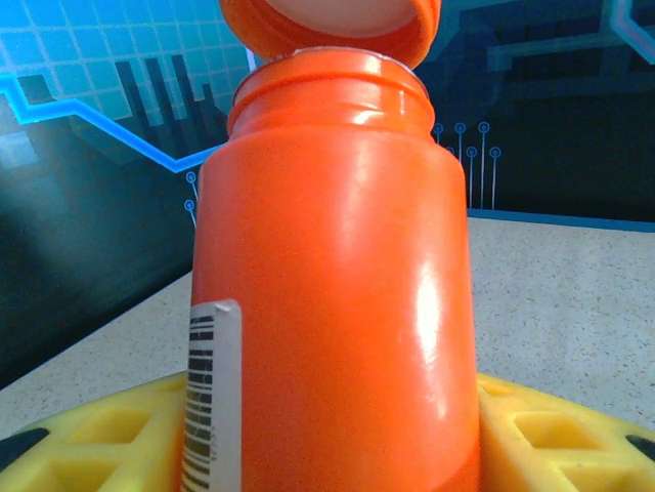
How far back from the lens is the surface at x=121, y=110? It's 0.517 meters away.
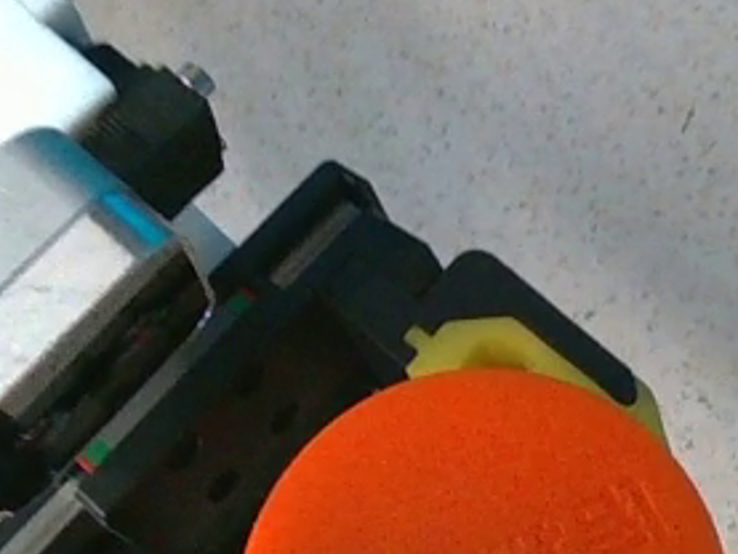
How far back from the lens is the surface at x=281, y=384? It's 0.188 meters away.
